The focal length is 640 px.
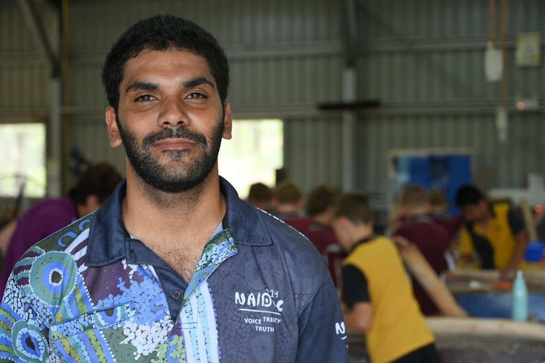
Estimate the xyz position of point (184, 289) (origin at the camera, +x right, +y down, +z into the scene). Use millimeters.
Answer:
(-186, 228, 1344)

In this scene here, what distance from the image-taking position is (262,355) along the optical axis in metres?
1.33

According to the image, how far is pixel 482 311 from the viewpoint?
162 inches

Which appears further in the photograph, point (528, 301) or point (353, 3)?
point (353, 3)

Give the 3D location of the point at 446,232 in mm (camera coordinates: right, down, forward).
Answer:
(1325, 386, 4855)

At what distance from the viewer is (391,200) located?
1098 cm

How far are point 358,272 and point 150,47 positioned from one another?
1702mm

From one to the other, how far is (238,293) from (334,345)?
258 millimetres

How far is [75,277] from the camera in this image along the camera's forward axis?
1317mm

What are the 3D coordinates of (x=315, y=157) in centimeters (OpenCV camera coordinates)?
(76, -43, 1135)

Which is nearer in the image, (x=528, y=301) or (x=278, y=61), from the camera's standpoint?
(x=528, y=301)

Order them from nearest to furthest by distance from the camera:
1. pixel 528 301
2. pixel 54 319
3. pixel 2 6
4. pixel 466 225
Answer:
1. pixel 54 319
2. pixel 528 301
3. pixel 466 225
4. pixel 2 6

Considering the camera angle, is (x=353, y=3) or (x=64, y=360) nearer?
(x=64, y=360)

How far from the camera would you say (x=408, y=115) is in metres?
11.0

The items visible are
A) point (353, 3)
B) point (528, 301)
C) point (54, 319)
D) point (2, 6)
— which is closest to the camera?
point (54, 319)

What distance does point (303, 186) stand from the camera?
1138 cm

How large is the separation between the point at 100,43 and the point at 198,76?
1127 cm

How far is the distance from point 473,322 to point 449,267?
186cm

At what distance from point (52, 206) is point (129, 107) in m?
1.65

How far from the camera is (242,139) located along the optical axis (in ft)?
38.6

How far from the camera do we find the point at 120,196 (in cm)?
148

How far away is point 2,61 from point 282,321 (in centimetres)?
1222

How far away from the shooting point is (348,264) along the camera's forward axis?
2.86 m
